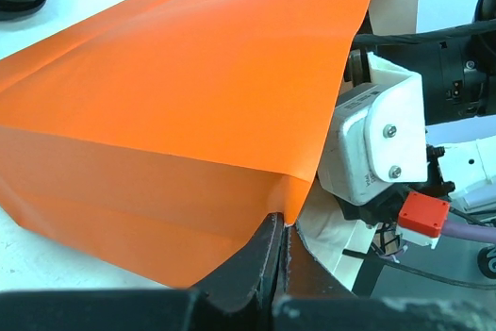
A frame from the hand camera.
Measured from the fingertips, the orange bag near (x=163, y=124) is 68 mm away.
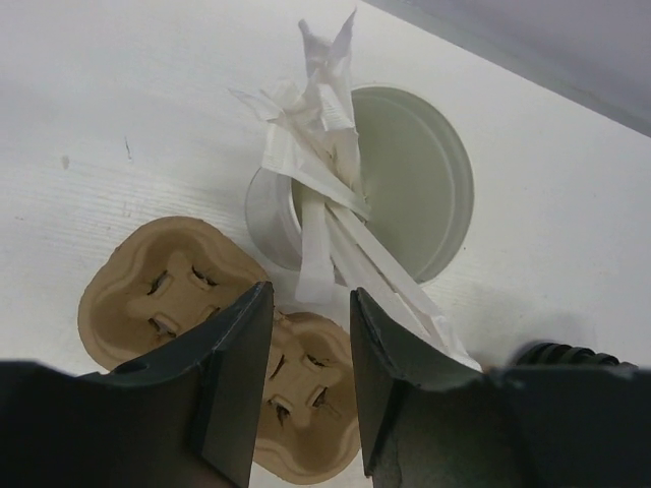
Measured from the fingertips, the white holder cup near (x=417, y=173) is 129 mm away.
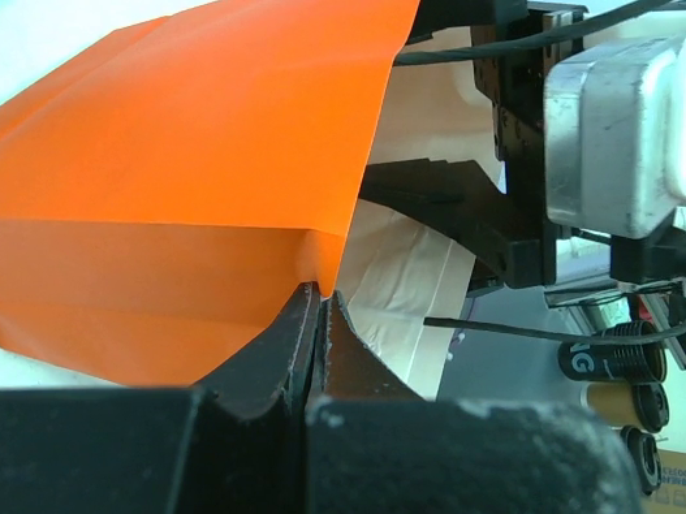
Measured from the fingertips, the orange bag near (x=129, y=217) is 78 mm away.
